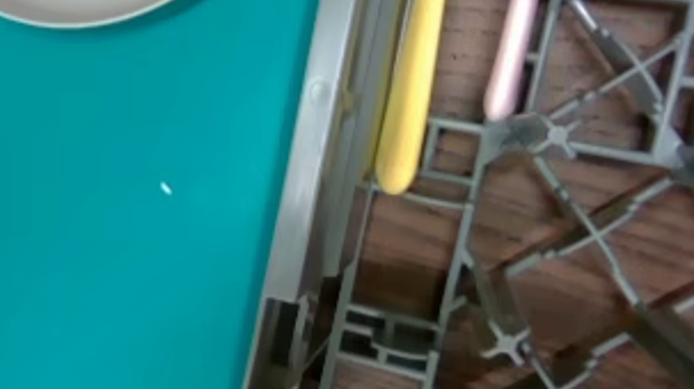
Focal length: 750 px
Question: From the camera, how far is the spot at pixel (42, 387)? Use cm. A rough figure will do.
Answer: 31 centimeters

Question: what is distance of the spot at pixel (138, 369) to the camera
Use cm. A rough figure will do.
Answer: 30 centimeters

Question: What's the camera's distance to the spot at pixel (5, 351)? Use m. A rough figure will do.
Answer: 0.31 meters

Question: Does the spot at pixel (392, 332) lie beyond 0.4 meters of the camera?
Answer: no

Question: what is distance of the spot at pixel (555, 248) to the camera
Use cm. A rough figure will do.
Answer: 27 centimeters

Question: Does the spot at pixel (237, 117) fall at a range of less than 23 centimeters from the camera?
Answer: no

